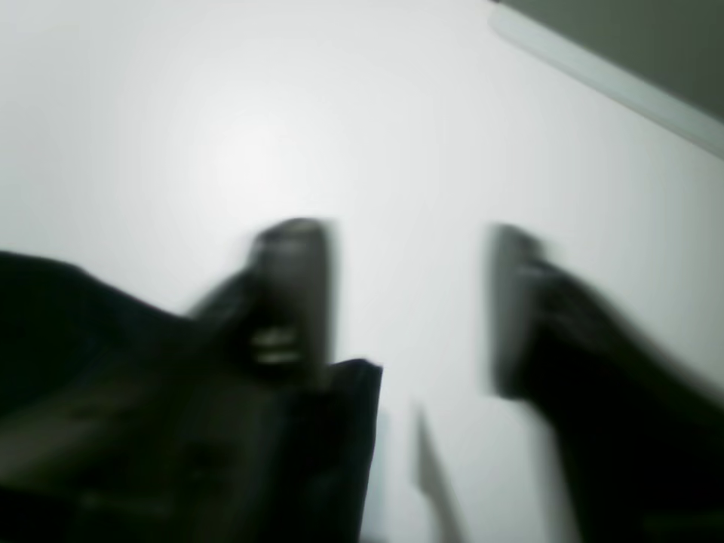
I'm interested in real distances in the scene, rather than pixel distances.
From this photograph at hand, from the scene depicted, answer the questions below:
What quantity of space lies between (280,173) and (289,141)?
3.0 centimetres

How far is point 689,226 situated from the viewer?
12.90 inches

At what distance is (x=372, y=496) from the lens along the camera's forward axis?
0.712ft

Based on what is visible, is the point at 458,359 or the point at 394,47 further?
the point at 394,47

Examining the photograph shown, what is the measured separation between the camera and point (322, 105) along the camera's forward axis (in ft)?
1.075

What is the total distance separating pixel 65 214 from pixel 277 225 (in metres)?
0.122

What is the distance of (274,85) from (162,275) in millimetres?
172

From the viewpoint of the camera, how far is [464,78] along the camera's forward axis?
36.2 cm

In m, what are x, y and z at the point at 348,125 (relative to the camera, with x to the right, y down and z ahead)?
(-0.010, -0.113, 0.323)

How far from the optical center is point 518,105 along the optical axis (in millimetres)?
359

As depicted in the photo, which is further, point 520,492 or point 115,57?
point 115,57

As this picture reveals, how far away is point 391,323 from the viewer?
0.259 metres

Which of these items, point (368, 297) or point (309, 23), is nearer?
point (368, 297)

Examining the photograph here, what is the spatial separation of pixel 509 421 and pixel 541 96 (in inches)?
11.54

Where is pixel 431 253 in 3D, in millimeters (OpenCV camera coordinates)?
(49, -13, 284)

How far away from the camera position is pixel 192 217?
0.274 metres

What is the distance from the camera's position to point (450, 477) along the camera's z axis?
224mm

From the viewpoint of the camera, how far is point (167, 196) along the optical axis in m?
0.278

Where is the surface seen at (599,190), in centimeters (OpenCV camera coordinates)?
(20.1, -6.9, 33.0)

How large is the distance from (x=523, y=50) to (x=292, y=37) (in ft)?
0.722

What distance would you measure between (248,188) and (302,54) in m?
0.141
